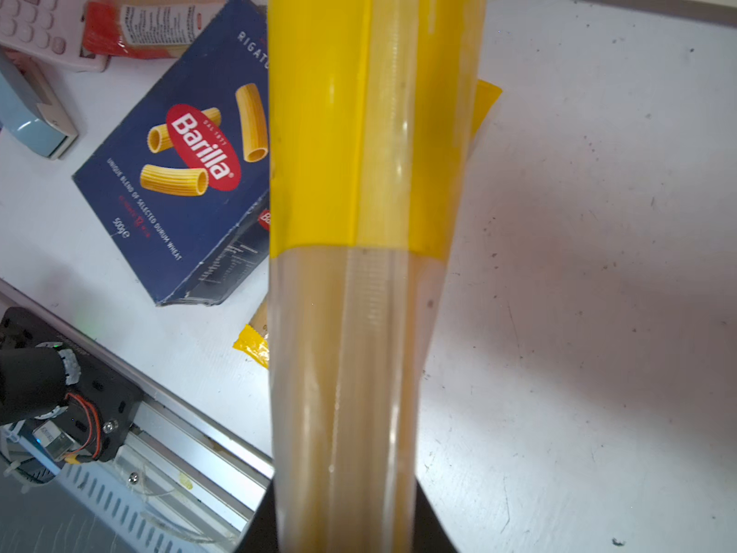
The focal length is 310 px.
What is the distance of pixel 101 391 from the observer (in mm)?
280

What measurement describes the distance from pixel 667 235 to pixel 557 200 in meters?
0.073

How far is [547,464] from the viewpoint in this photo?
236mm

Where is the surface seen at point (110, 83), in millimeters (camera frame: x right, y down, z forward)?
(-301, -212, 332)

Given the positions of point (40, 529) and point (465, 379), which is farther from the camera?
point (40, 529)

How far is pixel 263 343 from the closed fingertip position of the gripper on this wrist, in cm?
16.8

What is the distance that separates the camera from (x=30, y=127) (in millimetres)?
290

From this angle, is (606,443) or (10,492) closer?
(606,443)

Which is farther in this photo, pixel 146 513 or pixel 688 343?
pixel 146 513

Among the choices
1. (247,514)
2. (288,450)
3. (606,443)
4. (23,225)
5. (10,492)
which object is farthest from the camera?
(23,225)

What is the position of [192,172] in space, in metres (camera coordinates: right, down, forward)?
(-0.134, -0.074, 0.222)

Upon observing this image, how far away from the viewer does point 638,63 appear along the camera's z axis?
259mm

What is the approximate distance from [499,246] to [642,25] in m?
0.192

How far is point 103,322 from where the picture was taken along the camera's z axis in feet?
0.981

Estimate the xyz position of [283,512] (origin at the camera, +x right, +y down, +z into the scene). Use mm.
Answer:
(-17, 43, 59)

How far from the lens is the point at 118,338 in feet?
0.968

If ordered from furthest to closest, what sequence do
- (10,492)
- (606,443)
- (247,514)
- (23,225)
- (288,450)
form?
(23,225), (10,492), (247,514), (606,443), (288,450)

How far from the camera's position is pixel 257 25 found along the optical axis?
0.230 m

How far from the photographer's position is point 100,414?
276 mm

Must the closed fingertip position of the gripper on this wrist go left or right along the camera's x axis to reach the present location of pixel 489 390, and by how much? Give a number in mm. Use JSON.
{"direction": "right", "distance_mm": 101}

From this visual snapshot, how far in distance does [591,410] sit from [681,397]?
5.5 centimetres

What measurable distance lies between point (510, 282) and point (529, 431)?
0.102 metres

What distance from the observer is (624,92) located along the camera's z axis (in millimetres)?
257

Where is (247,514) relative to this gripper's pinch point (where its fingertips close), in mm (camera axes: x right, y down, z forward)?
(-95, 143, 165)

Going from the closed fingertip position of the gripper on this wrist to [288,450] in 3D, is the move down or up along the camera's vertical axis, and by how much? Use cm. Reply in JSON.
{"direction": "up", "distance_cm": 1.8}

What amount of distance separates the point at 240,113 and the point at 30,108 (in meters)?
0.272

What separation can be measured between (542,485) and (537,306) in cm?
11.9
